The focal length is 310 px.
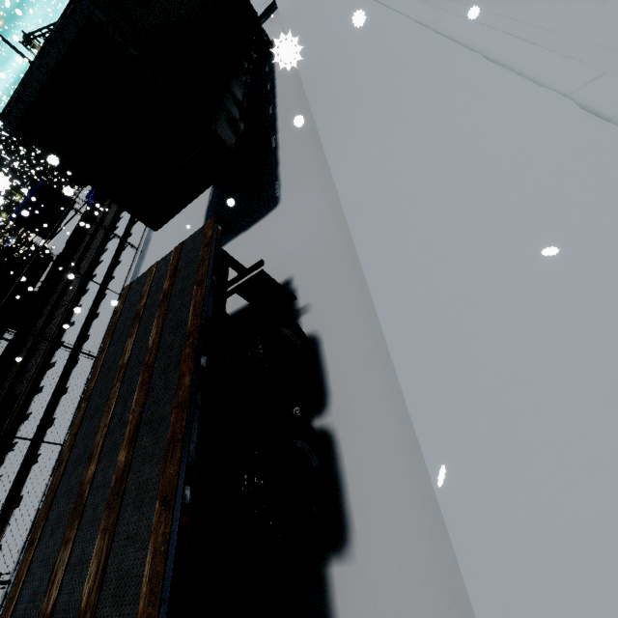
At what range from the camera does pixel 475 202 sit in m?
3.13

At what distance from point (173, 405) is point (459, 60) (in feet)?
19.2

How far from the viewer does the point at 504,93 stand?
3.64 m

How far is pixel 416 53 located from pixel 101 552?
7.65 m

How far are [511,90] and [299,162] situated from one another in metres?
4.40

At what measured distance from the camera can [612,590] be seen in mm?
1524

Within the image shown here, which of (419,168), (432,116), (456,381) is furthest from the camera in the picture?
(432,116)

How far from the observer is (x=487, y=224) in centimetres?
292

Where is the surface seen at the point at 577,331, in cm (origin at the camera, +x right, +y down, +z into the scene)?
(183, 15, 211)

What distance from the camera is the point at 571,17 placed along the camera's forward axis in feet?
13.1

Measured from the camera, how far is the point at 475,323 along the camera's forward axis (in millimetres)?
2543

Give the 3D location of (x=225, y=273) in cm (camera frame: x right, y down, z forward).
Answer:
(-116, -49, 431)

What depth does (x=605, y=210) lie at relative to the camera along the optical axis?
2375 millimetres

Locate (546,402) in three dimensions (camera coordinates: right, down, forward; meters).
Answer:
(1.56, 0.61, 2.03)

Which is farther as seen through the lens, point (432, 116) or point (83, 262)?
point (83, 262)

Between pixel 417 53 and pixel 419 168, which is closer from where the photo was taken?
pixel 419 168

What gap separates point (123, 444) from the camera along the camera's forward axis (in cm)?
265

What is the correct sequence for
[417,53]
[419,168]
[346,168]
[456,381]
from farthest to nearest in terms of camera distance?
[417,53] → [346,168] → [419,168] → [456,381]

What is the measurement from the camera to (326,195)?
571 cm

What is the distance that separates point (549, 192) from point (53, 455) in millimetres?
9012

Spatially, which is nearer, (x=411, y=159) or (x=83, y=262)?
(x=411, y=159)

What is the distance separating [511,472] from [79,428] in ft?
13.2

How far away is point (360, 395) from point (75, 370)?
7747mm
